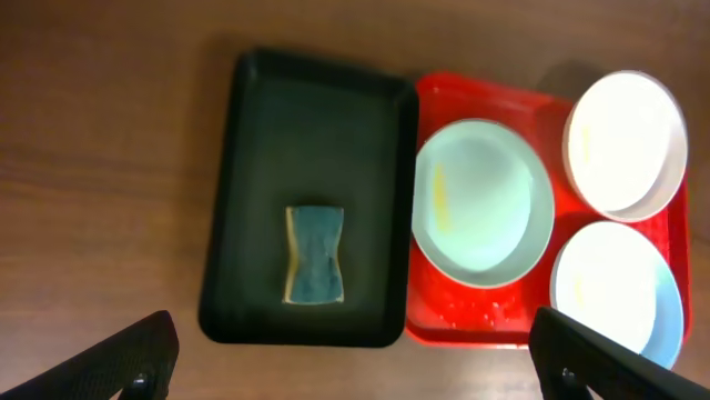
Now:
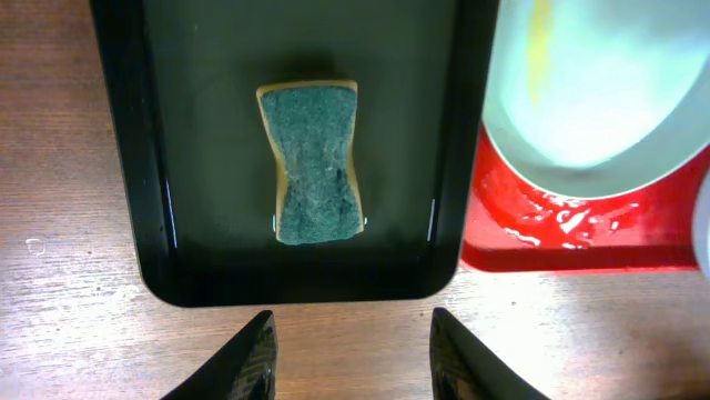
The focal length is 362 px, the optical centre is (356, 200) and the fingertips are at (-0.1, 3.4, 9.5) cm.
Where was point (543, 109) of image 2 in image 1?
[450, 233]
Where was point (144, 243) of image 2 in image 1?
[207, 290]
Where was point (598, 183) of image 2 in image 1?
[490, 278]
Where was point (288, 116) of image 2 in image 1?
[306, 220]
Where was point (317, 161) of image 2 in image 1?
[319, 249]
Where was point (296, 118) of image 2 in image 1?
[310, 222]
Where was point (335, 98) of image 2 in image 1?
[332, 213]
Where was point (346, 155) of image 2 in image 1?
[335, 248]
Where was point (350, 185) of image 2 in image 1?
[337, 266]
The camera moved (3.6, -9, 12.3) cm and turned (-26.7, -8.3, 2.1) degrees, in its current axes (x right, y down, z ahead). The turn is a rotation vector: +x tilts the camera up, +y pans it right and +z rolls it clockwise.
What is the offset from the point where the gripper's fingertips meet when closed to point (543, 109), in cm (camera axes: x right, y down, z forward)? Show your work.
Same point in image 1: (450, 233)
Lens distortion: small
With the camera's turn undone = (450, 233) rotated by (26.7, 8.3, -2.1) degrees = (517, 49)
Disparity in y = 49 - 109 = -60 px
Pixels from centre = 49 - 200 = -151 px
Depth = (focal length * move down - pixels from centre * move ahead) / disparity = (362 * (-9) - (-151) * 12.3) / (-60) = (-3258 - (-1857.3)) / (-60) = -1400.7 / (-60) = 23.3 cm
Right of the camera = (x - centre x) * depth / focal length = (543 - 356) * 23.3 / 362 = 12.0 cm
Down from the camera = (y - centre y) * depth / focal length = (109 - 200) * 23.3 / 362 = -5.9 cm
From the fingertips = (right, down, depth) - fingertips = (12.0, -5.9, 23.3) - (-0.1, 3.4, 9.5) = (12.1, -9.3, 13.8) cm
Between the fingers? no
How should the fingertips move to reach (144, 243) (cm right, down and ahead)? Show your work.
Same point in image 1: (207, 290)
Lens distortion: small
With the camera's turn undone = (207, 290) rotated by (26.7, 8.3, -2.1) degrees = (267, 122)
Disparity in x = 267 - 144 = 123 px
Pixels from centre = 267 - 356 = -89 px
Depth = (focal length * move right - pixels from centre * move ahead) / disparity = (362 * 3.6 - (-89) * 12.3) / 123 = (1303.2 - (-1094.7)) / 123 = 2397.9 / 123 = 19.5 cm
Right of the camera = (x - centre x) * depth / focal length = (144 - 356) * 19.5 / 362 = -11.4 cm
Down from the camera = (y - centre y) * depth / focal length = (243 - 200) * 19.5 / 362 = 2.3 cm
From the fingertips = (right, down, depth) - fingertips = (-11.4, 2.3, 19.5) - (-0.1, 3.4, 9.5) = (-11.3, -1.1, 10.0) cm
Between the fingers? no
